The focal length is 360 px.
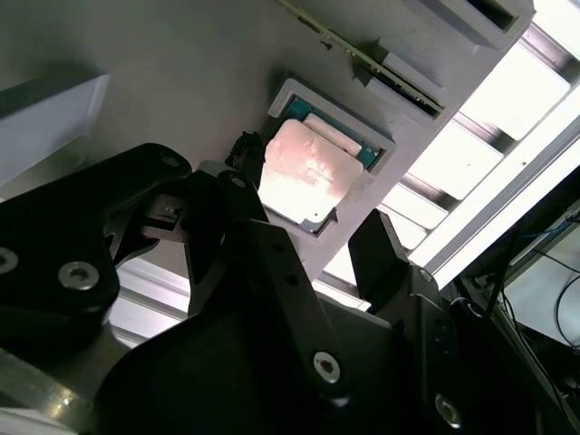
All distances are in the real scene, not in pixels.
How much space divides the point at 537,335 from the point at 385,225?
1661mm

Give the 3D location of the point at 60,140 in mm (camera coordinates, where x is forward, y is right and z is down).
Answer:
(148, -95, -31)

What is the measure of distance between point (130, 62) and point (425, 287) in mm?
148

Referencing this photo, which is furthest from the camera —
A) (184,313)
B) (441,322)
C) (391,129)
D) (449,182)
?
(184,313)

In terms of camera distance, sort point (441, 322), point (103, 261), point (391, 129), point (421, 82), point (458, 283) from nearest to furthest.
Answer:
point (103, 261), point (441, 322), point (421, 82), point (391, 129), point (458, 283)

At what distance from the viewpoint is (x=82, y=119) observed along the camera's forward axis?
6.24 inches

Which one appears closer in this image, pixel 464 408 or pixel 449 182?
pixel 464 408

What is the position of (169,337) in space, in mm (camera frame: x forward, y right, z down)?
(66, -22, 23)

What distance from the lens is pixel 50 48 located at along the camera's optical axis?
0.497 ft

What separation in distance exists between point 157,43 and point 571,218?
1062 millimetres

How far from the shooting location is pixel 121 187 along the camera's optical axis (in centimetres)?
8.9

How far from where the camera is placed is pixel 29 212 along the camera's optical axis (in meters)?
0.071

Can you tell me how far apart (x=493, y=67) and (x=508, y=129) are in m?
0.037

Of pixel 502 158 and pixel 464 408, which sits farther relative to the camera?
pixel 502 158

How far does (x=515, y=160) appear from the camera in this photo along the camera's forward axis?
0.182m

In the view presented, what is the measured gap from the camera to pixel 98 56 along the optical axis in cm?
15.3

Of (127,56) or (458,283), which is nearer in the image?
(127,56)

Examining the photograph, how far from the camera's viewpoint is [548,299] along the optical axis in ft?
3.926

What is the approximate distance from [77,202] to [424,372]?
83 millimetres

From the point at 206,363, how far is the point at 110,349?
0.018 m

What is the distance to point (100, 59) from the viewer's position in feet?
0.503

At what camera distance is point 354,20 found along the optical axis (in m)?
0.143

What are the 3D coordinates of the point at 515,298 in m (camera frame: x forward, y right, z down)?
(1.193, 0.759, 0.282)
